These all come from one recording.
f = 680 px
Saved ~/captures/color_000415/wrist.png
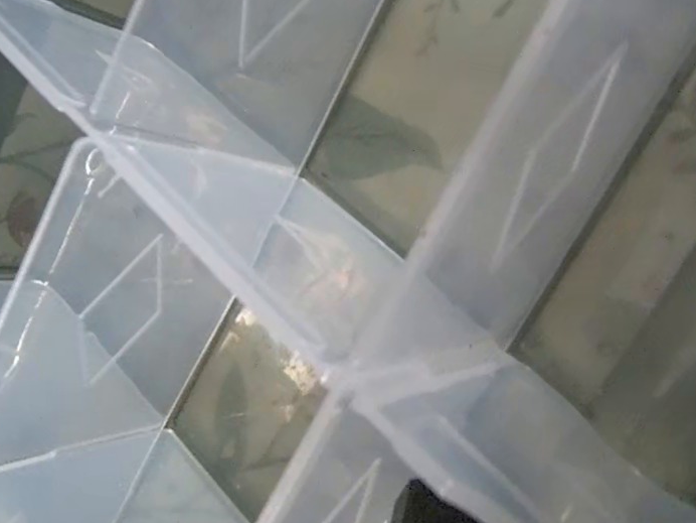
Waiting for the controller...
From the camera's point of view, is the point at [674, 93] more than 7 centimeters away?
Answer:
yep
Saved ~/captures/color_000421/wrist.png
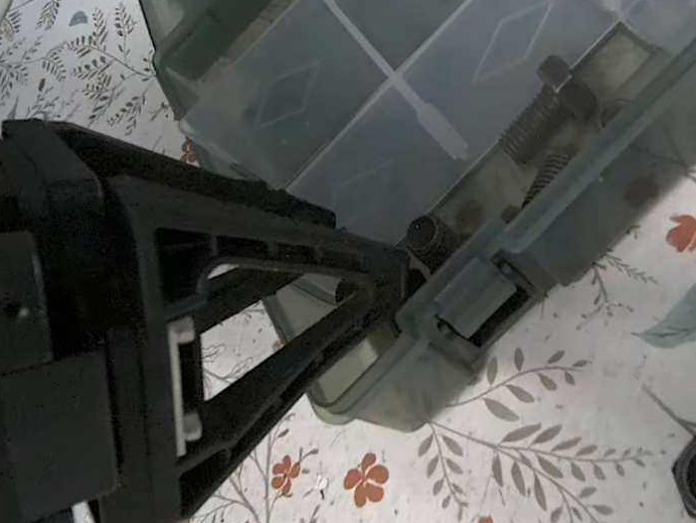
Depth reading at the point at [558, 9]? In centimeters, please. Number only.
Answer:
21.5
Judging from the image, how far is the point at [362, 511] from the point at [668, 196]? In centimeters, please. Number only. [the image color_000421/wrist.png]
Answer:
14.0
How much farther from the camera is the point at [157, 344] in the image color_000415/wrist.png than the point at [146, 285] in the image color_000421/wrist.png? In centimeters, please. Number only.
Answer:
3.3
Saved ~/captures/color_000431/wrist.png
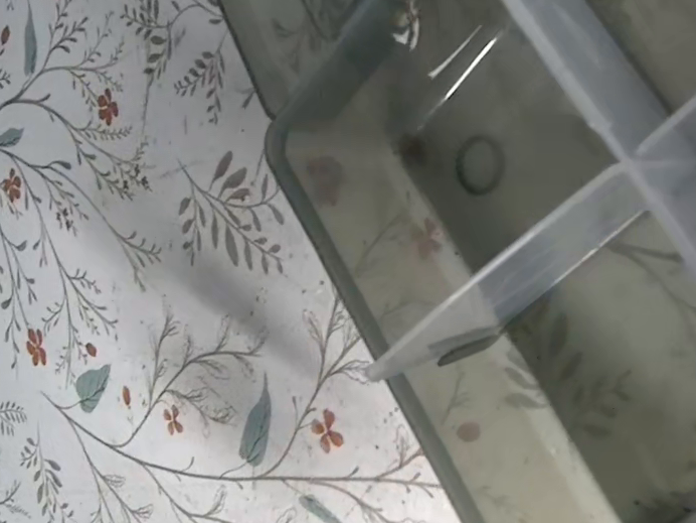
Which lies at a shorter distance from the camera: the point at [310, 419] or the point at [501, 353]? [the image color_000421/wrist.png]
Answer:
point at [501, 353]
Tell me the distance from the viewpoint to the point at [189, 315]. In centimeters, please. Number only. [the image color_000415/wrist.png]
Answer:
16.7
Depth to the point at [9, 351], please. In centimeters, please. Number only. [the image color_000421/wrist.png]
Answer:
11.5
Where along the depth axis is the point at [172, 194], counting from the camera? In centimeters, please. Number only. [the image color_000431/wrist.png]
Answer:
28.8
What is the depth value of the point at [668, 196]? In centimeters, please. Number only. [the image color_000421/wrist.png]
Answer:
20.2
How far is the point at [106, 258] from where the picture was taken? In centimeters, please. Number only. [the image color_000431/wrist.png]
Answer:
32.3
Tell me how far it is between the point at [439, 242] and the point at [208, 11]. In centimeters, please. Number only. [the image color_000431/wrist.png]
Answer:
13.0
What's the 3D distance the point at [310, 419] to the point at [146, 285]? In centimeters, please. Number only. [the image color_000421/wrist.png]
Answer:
13.7
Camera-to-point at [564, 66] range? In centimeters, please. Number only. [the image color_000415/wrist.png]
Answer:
8.1
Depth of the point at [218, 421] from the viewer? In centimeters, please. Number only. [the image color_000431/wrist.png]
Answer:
28.0
